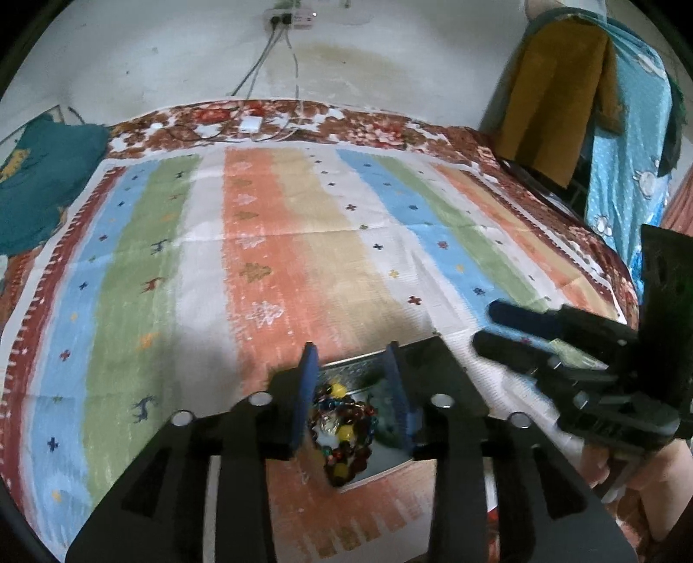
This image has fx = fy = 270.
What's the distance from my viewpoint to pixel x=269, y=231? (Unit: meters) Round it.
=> I'd estimate 0.40 m.
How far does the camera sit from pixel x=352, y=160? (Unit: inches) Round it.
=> About 27 in from the camera.
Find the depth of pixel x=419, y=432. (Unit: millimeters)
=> The depth is 66 mm.
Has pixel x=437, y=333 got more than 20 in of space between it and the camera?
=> No.
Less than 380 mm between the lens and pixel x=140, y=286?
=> Yes.
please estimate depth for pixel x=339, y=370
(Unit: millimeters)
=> About 207 mm.
